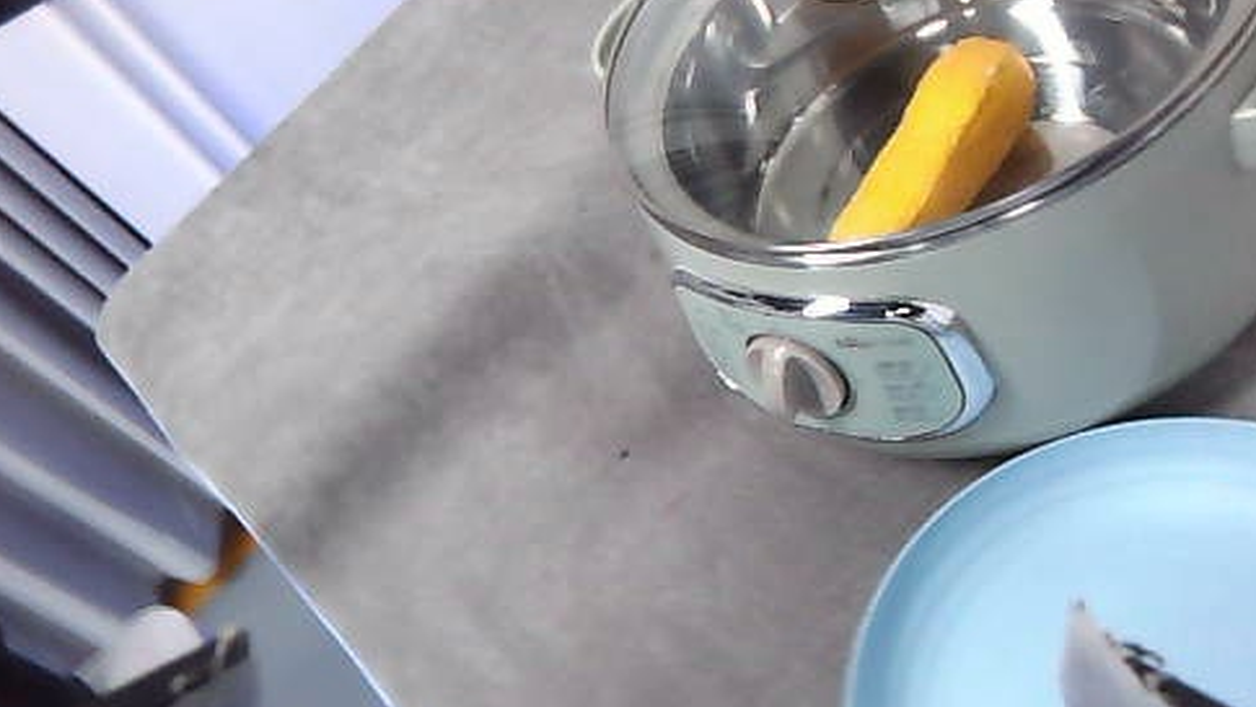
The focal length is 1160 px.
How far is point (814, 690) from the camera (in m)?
0.432
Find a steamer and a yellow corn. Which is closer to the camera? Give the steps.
Steamer: at (1140, 312), depth ≈ 37.9 cm
Yellow corn: at (936, 146), depth ≈ 44.5 cm
Compare the depths: 37.9 < 44.5
Answer: steamer
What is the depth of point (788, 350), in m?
0.401
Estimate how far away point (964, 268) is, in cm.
35.5
